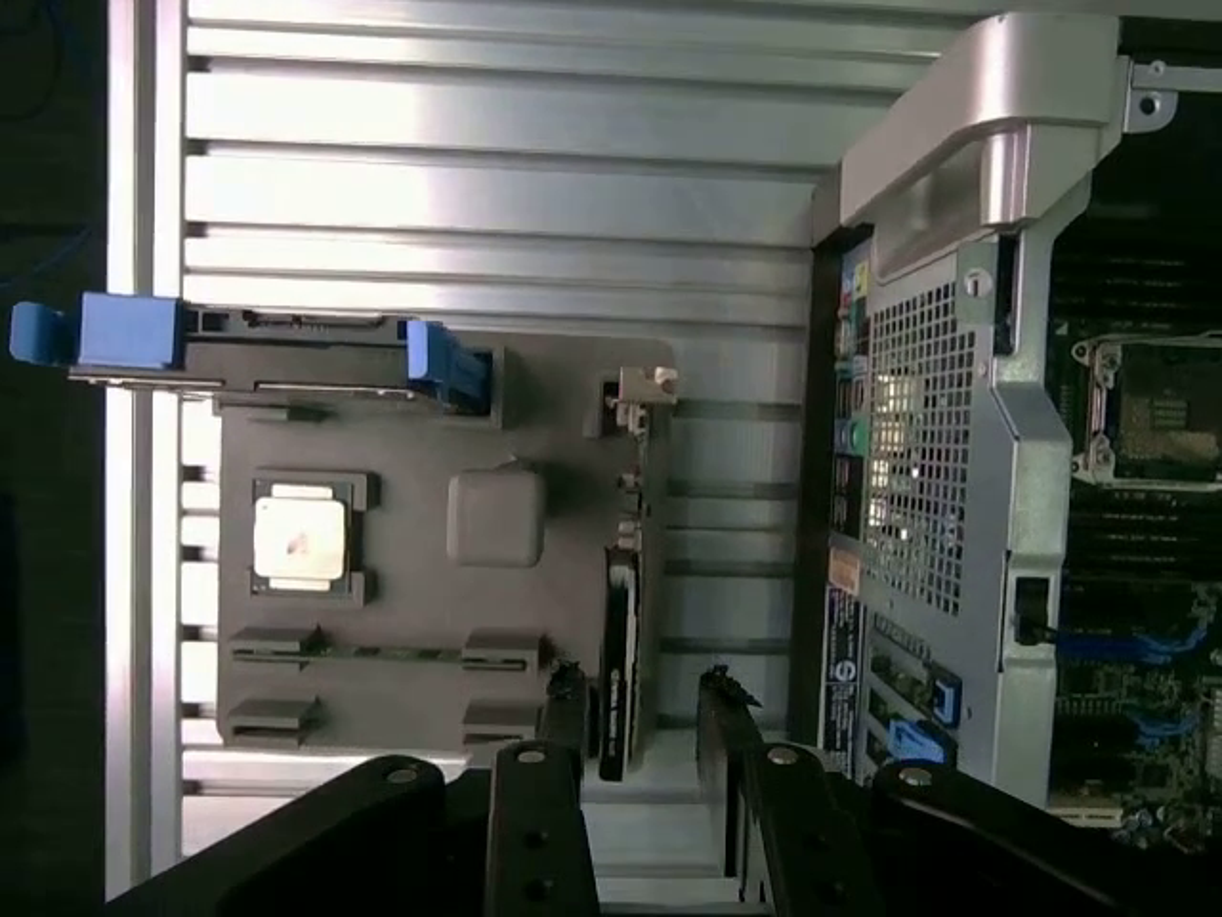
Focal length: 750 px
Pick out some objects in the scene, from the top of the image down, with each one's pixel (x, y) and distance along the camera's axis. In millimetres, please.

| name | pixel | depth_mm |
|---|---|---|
| silver computer case | [965, 190] | 241 |
| computer motherboard | [1135, 367] | 362 |

